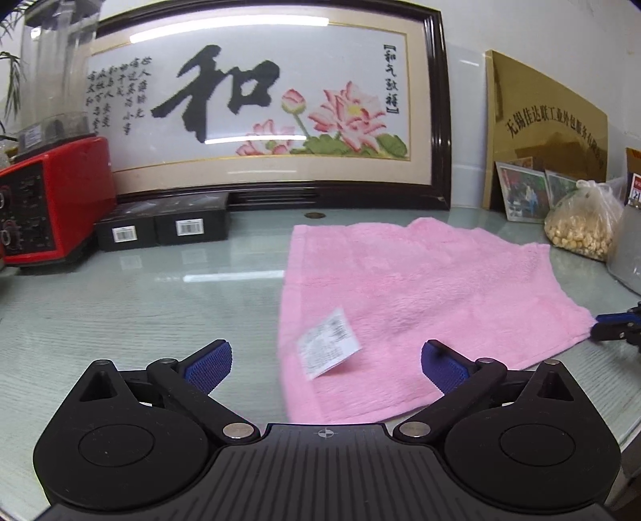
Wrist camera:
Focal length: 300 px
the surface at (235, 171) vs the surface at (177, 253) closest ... The surface at (177, 253).
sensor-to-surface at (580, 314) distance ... 24.4 centimeters.
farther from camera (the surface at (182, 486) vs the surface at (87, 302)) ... The surface at (87, 302).
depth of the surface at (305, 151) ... 50.5 centimeters.
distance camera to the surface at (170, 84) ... 42.2 centimeters.
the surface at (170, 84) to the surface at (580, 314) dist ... 72.5 centimeters.
